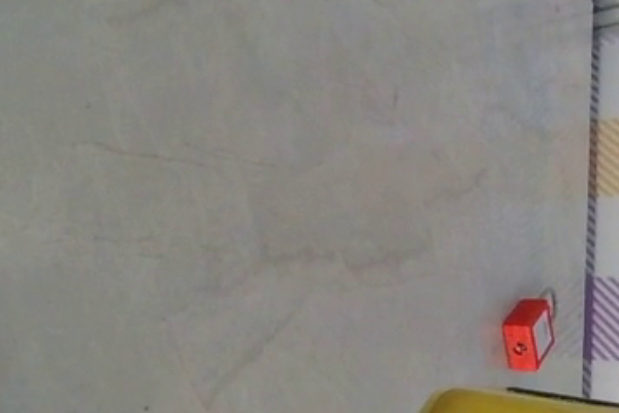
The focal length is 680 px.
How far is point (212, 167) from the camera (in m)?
0.274
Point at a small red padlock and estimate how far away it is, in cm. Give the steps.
Pixel: (526, 328)
Endpoints: (527, 299), (527, 370)
Size in pixels = 370 - 299 = 71 px
Physical size ~ 5.4 cm
Depth = focal length * physical size / size in pixels = 680 * 5.4 / 71 = 51.7 cm
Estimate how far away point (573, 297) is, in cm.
62.5
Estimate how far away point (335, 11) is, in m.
0.341
